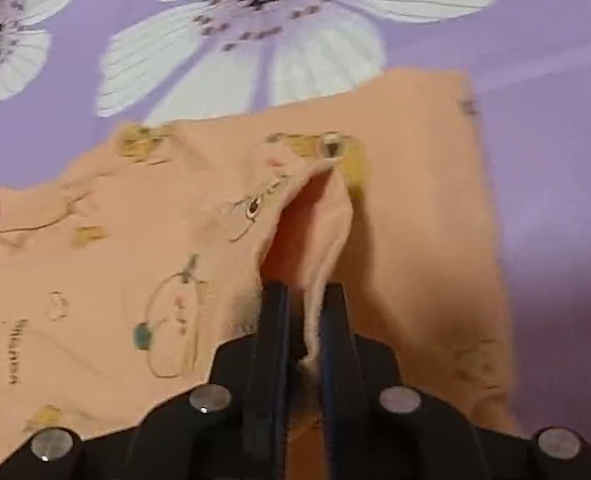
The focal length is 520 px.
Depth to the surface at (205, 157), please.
19.8 centimetres.

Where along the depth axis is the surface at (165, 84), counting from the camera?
25.1 centimetres.

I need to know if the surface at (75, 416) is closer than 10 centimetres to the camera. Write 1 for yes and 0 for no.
0

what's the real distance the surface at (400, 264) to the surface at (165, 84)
17.0 centimetres.

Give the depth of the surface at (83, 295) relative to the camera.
19.9 centimetres.

